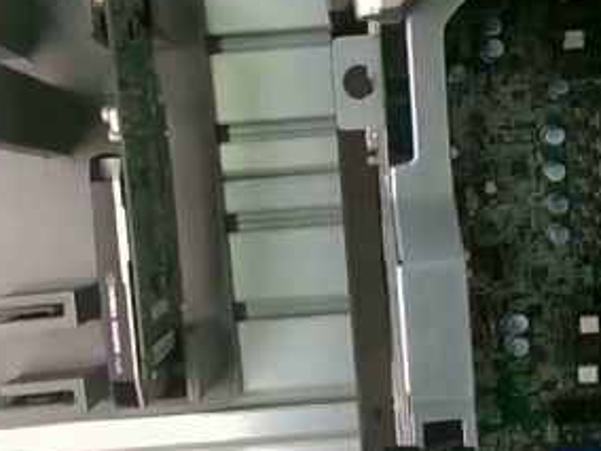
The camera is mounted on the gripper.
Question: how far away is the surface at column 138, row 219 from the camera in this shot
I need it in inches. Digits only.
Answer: 11.9

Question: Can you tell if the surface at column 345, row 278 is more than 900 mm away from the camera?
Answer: no

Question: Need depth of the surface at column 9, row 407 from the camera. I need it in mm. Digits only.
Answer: 360

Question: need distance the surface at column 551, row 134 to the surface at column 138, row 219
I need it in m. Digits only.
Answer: 0.168

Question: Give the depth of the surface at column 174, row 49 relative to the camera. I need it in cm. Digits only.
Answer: 37.1

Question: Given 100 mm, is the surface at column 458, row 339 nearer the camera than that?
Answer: no

